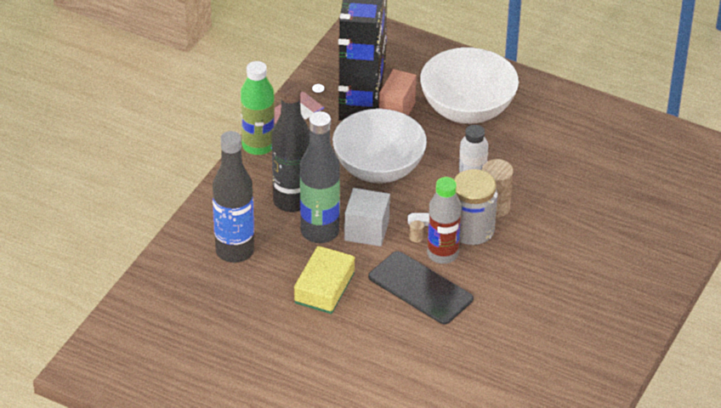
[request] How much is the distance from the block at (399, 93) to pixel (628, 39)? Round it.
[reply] 1.7 m
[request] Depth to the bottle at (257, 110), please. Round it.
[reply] 3.6 m
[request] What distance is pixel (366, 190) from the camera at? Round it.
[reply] 3.5 m
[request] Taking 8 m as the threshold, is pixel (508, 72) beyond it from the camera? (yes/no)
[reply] No
